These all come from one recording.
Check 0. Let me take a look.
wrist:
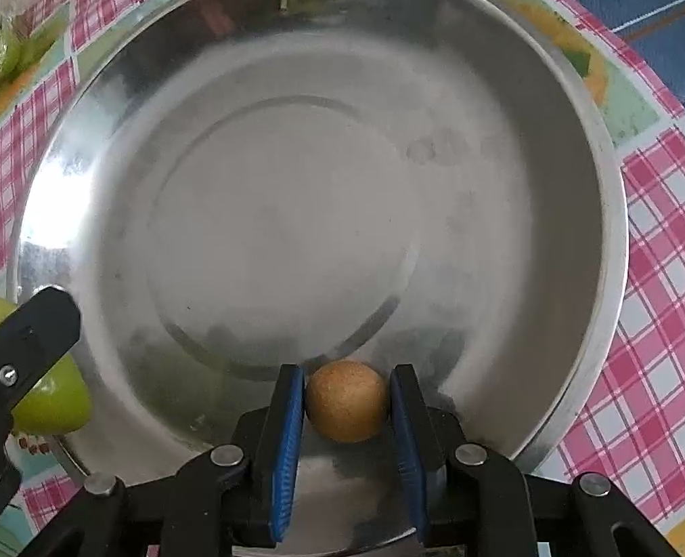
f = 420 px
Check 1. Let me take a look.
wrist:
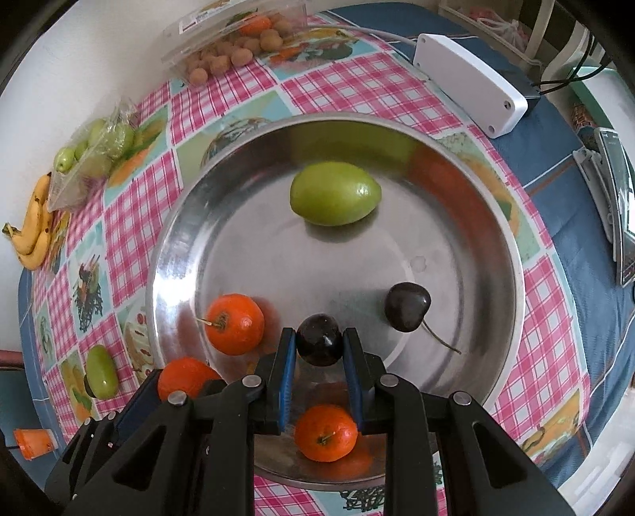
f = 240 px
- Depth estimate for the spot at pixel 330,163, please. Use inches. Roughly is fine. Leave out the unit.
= 5
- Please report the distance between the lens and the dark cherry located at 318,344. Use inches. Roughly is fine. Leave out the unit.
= 4
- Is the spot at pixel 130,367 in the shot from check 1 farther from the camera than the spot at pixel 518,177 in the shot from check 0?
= Yes.
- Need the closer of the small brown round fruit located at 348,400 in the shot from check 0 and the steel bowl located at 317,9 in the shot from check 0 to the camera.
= small brown round fruit
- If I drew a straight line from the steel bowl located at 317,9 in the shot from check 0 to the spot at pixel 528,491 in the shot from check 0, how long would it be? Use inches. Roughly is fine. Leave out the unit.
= 7
